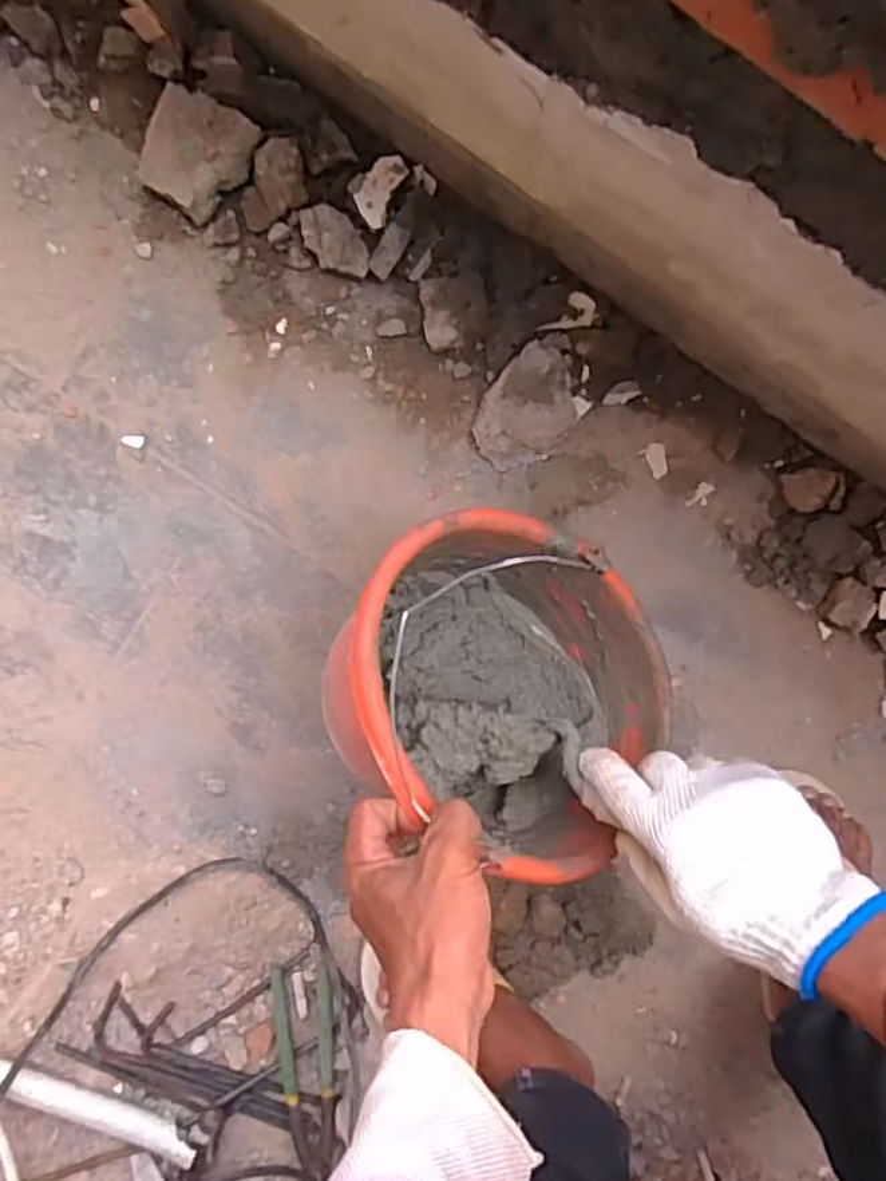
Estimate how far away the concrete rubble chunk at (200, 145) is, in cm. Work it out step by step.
Edge pixels: (239, 111), (185, 216)
True size: about 9.1 cm
Size in the image = sqrt((239 - 185)^2 + (216 - 111)^2) = 118 px
Focal length: about 820 px
Depth = focal length * true size / size in the image = 820 * 9.1 / 118 = 63.2 cm
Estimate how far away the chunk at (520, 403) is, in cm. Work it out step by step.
Edge pixels: (570, 356), (480, 455)
True size: about 10.9 cm
Size in the image = sqrt((570 - 480)^2 + (455 - 356)^2) = 134 px
Depth = focal length * true size / size in the image = 820 * 10.9 / 134 = 66.7 cm
